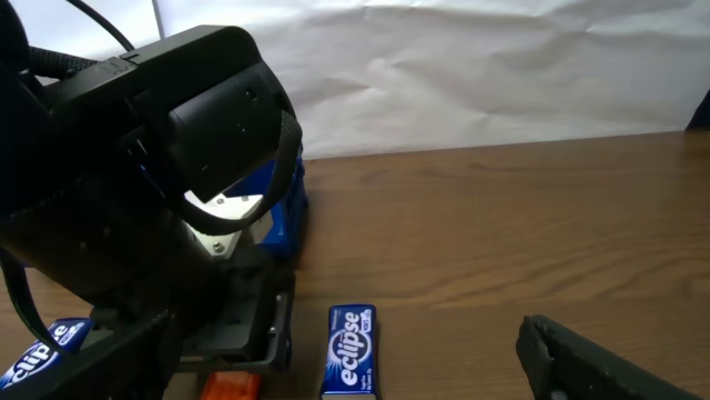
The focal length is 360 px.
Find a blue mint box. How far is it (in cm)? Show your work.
Location: (351, 367)
Edges: (327, 352), (375, 352)
Span in pixels = 375 - 327 = 48 px
Actual span ~ 3.5 cm
Depth = focal length * actual span / span in pixels = 360 * 3.5 / 48 = 26.2 cm
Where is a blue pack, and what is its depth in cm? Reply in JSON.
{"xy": [70, 329], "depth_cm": 30.2}
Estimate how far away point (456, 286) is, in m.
0.342
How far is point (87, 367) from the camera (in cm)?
6.4
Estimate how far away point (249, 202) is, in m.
0.259
